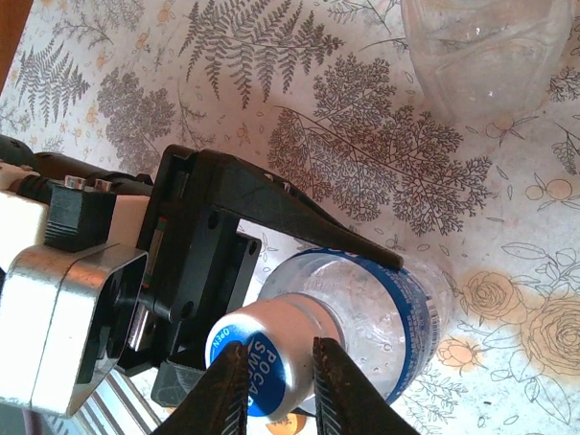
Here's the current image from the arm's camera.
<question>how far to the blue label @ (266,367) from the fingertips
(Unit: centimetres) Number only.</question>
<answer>0.5</answer>
